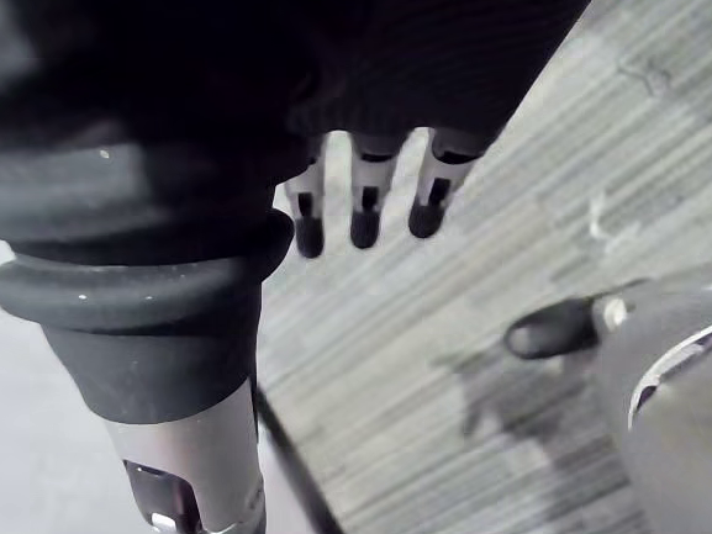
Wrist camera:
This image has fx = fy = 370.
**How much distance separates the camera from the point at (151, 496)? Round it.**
0.06 m

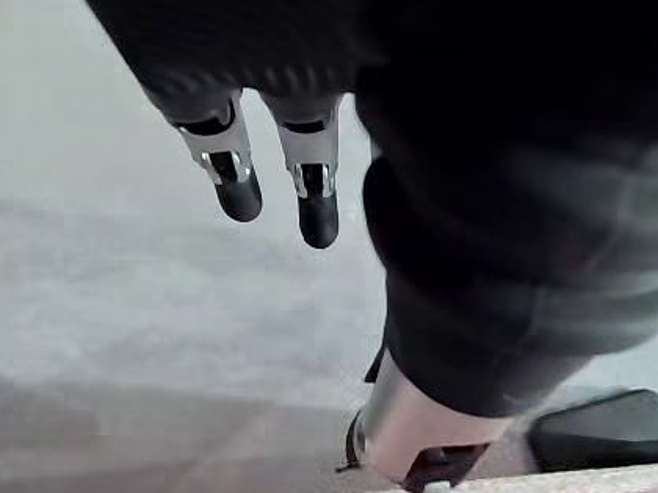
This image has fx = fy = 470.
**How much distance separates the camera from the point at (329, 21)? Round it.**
0.07 m

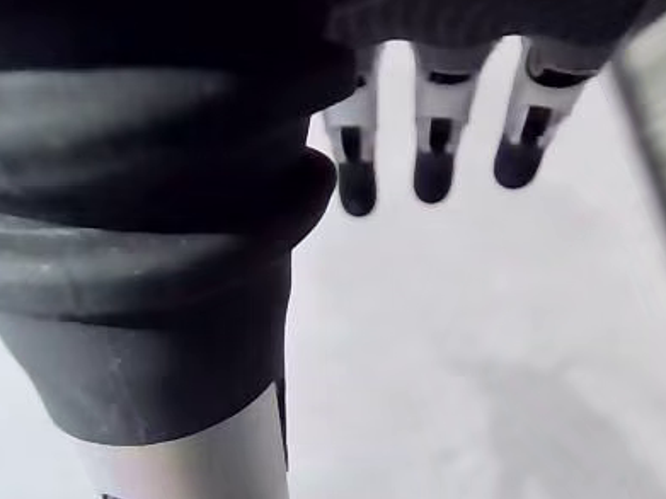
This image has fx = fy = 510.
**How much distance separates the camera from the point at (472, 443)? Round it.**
0.44 m

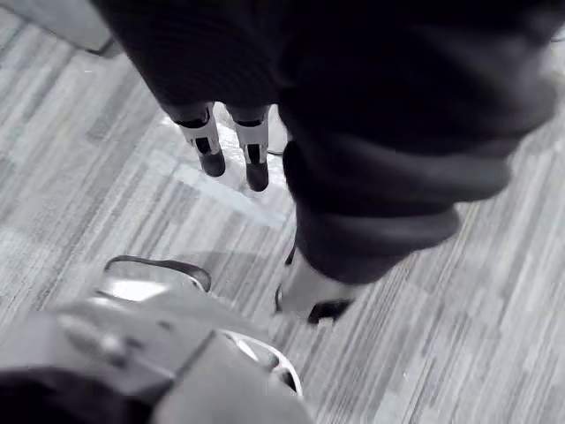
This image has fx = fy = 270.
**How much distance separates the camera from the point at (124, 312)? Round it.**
0.15 m

